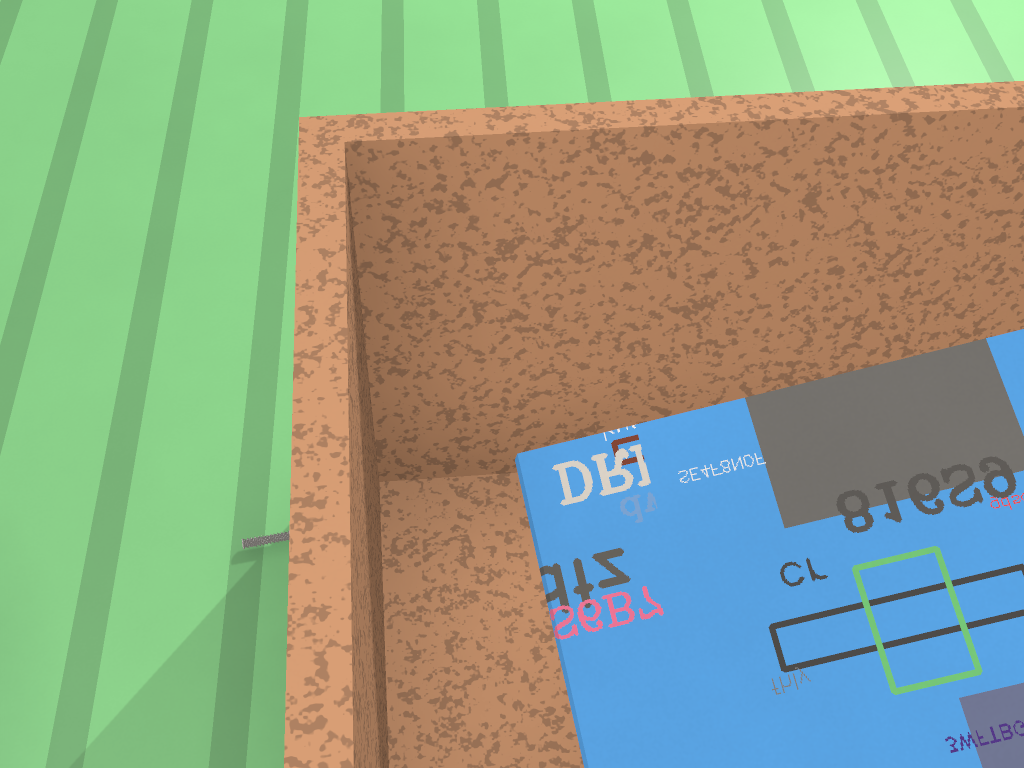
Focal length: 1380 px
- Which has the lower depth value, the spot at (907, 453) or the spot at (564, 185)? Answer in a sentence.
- Of the spot at (907, 453) and the spot at (564, 185), nearest the camera position is the spot at (907, 453).
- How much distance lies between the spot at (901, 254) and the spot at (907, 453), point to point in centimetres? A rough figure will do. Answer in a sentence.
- The estimated distance from the spot at (907, 453) to the spot at (901, 254) is 10 cm.
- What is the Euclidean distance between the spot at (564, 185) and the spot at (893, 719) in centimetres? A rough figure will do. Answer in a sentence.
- A straight line from the spot at (564, 185) to the spot at (893, 719) would be 14 cm long.
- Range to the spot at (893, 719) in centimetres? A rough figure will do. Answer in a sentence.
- The distance from the camera to the spot at (893, 719) is 24 cm.
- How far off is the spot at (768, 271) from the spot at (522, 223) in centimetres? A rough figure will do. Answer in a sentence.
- From the spot at (522, 223) to the spot at (768, 271) it is 6 cm.
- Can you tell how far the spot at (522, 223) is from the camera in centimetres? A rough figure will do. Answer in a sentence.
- The spot at (522, 223) lies at roughly 32 cm from the camera.
